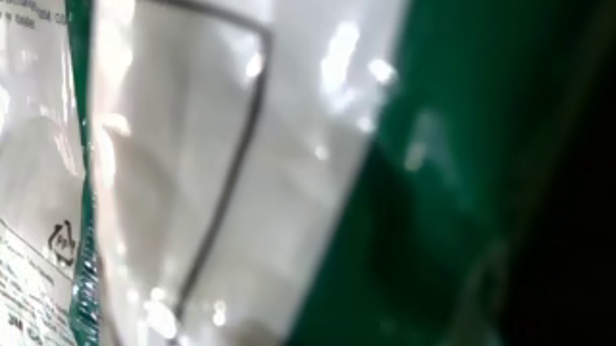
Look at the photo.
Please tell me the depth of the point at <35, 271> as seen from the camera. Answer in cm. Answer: Close to 11.5 cm.
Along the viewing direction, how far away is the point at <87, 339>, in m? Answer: 0.106 m or so.
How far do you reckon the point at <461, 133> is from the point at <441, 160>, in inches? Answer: 0.1 in or so.
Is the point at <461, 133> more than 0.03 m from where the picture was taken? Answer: yes
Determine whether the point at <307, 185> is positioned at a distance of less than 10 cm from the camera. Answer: yes
